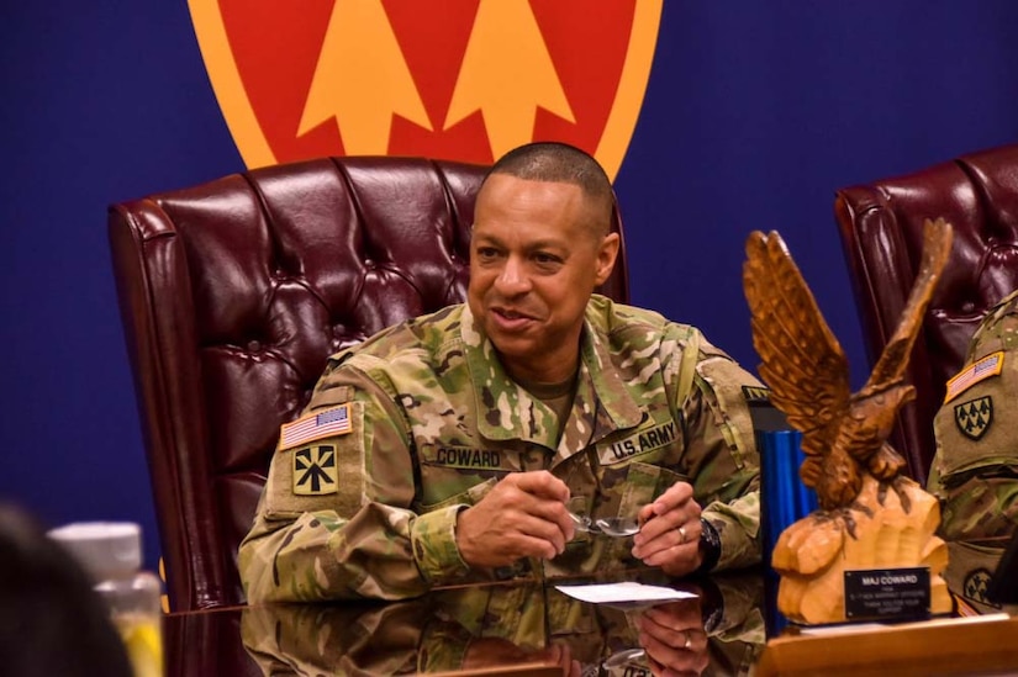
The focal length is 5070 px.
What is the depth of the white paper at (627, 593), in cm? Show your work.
Endpoints: (562, 593), (693, 593)
Actual size ≈ 14.2 cm
Size in pixels = 693 − 562 = 131 px
Depth = focal length × actual size / size in pixels = 5070 × 14.2 / 131 = 549.6 cm
